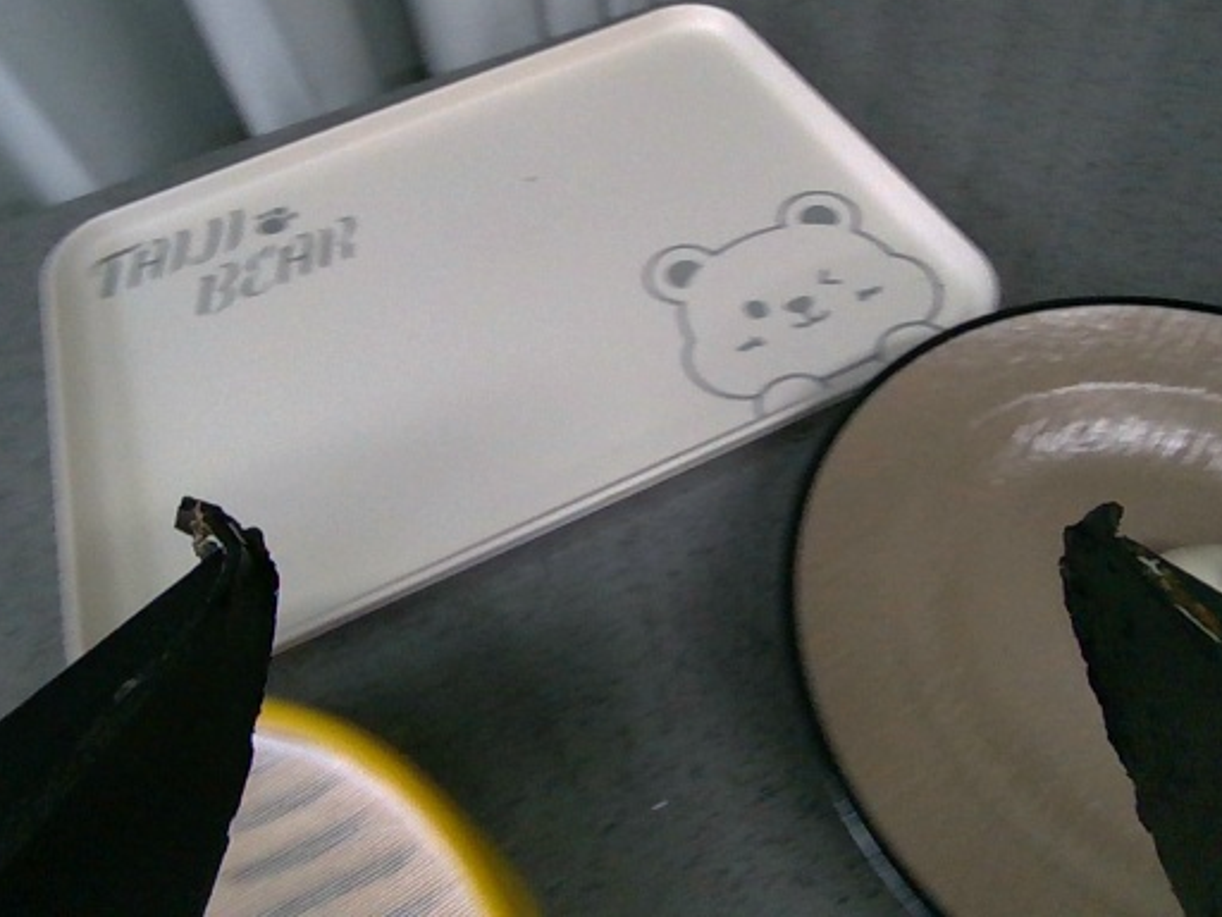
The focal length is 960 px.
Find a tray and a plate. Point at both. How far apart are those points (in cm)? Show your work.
Tray: at (411, 337), depth: about 43.0 cm
Plate: at (1185, 414), depth: about 31.2 cm
Offset in the image plane: about 27.6 cm
Depth offset = 43.0 - 31.2 = 11.8 cm
Straight-line distance = sqrt(offset in the image plane^2 + depth offset^2) = sqrt(27.6^2 + 11.8^2) = 30.0 cm
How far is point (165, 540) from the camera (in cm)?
37.1
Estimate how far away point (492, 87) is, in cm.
54.3
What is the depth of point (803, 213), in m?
0.449
